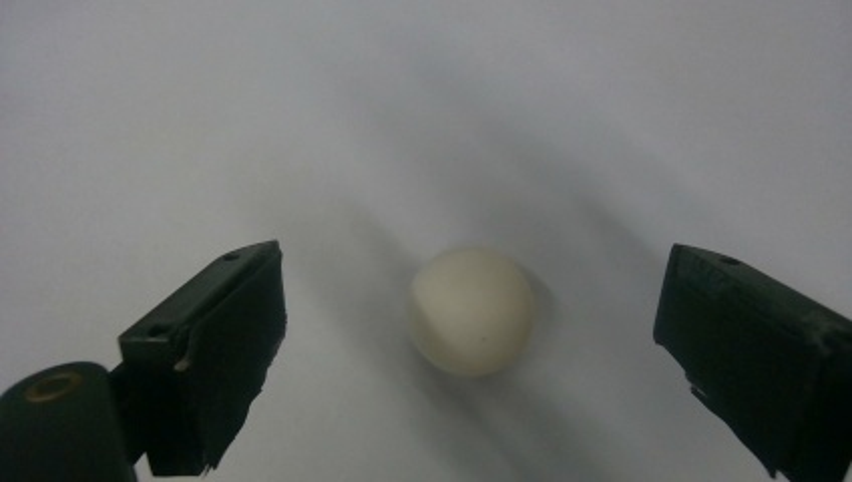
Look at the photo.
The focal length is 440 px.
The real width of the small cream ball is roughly 1.5 in.
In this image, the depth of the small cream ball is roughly 4.8 in.
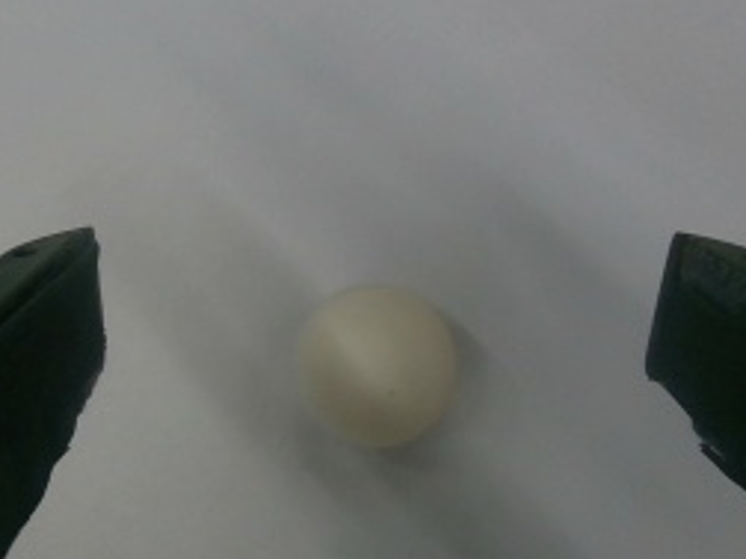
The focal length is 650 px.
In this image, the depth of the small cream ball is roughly 5.7 in.
